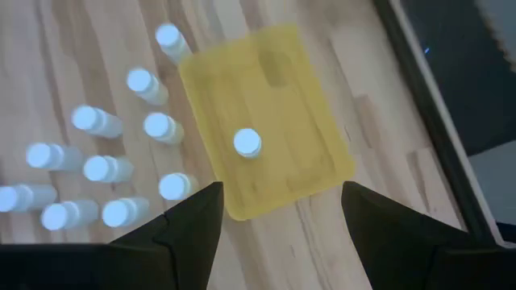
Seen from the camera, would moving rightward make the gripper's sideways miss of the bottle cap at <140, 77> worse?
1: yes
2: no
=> 1
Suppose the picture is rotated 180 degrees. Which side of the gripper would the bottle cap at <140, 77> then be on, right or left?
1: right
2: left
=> 1
